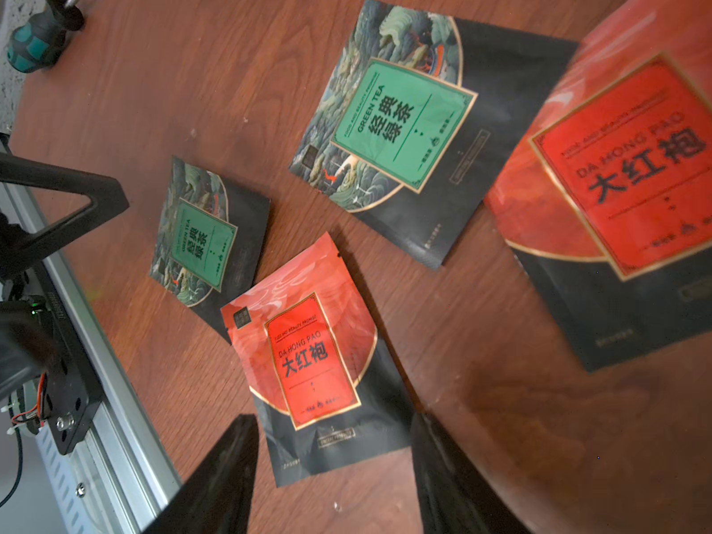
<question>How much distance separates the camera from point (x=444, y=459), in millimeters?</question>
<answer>roughly 82 millimeters</answer>
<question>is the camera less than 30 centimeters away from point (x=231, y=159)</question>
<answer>yes</answer>
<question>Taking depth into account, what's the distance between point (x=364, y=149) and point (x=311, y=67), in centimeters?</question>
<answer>roughly 5.2 centimeters</answer>
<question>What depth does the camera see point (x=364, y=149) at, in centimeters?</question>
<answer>roughly 12.9 centimeters</answer>
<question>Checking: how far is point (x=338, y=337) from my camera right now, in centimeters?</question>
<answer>roughly 13.6 centimeters</answer>
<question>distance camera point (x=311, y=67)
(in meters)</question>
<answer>roughly 0.143 meters</answer>
